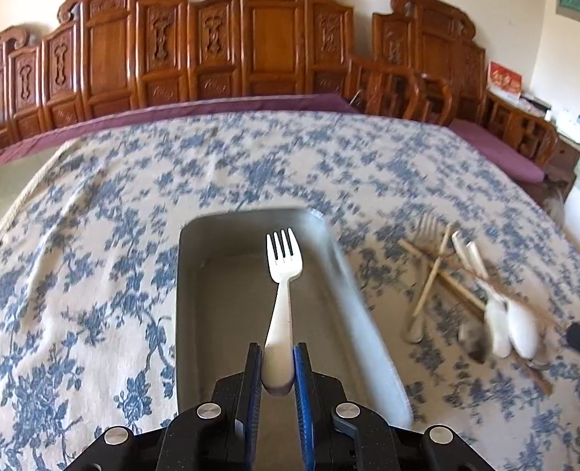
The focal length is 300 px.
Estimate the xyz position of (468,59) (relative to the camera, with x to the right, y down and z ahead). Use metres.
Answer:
(0.953, -0.982, 1.221)

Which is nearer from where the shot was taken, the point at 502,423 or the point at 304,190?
the point at 502,423

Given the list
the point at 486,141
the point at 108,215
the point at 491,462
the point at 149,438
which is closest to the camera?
the point at 149,438

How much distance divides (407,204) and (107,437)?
0.411 metres

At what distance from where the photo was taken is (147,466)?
0.172ft

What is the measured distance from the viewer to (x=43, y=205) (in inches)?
13.95

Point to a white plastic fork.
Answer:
(283,287)

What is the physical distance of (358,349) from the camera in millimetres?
203

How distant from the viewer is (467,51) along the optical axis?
3.927 feet

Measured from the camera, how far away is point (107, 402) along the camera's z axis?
0.545ft

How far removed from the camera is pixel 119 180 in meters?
0.401

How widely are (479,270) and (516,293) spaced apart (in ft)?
0.189

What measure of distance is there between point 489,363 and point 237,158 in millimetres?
426

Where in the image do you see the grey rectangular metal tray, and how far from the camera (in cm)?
(200, 248), 26.0 cm

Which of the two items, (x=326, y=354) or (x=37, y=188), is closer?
(x=326, y=354)

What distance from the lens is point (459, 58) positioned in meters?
1.217

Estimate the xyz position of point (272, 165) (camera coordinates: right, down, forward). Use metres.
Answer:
(-0.026, -0.105, 0.443)

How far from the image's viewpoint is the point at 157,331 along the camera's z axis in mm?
220

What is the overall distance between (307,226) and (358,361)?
0.410ft
